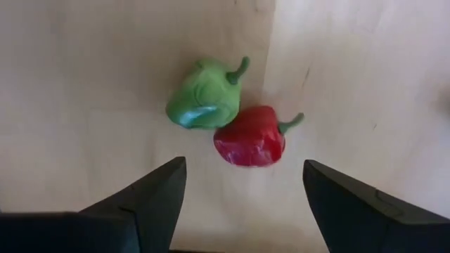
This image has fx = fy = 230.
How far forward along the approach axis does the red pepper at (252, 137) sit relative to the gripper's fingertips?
About 0.5 centimeters.

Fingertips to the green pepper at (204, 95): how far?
About 4.0 centimeters.

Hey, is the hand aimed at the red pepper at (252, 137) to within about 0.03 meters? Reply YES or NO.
YES.

